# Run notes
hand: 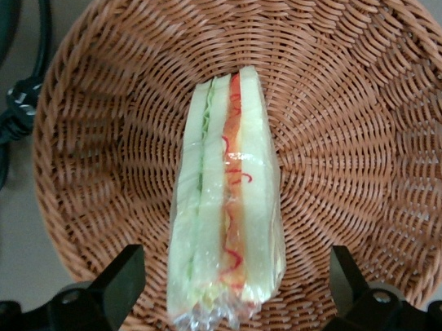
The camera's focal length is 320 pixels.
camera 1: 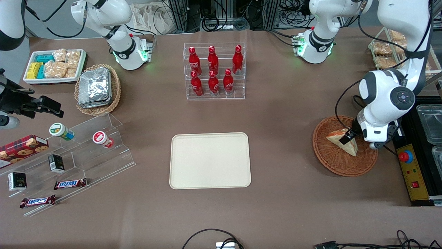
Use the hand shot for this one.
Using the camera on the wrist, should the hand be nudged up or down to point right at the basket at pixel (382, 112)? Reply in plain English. Up, in the image.
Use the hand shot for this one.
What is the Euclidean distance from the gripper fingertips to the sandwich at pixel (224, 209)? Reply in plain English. Around 0.024 metres to the sandwich at pixel (224, 209).
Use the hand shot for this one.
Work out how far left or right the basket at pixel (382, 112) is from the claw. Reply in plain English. For the basket at pixel (382, 112): 0.102 metres to the right.
